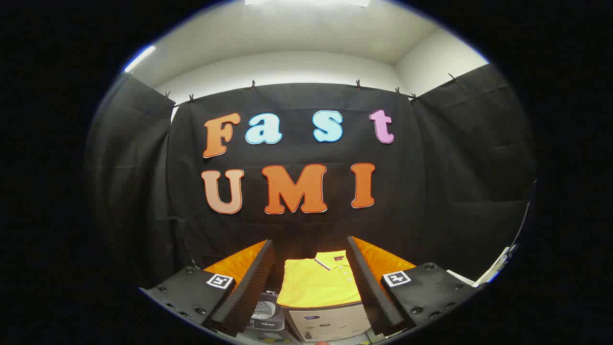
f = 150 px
pixel (249,237) / the yellow polo shirt at (318,282) distance (m): 0.621
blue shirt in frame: no
